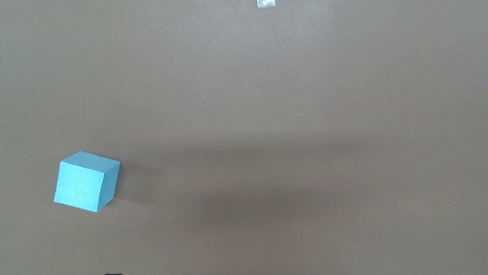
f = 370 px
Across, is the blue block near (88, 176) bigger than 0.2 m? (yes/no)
no

